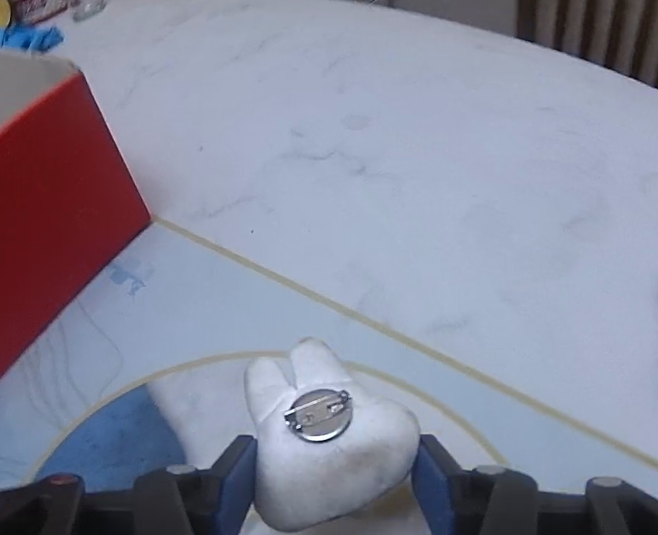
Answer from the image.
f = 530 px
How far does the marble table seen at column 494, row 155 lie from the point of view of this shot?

~0.316 meters

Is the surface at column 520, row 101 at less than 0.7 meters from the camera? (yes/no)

yes

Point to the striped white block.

not visible

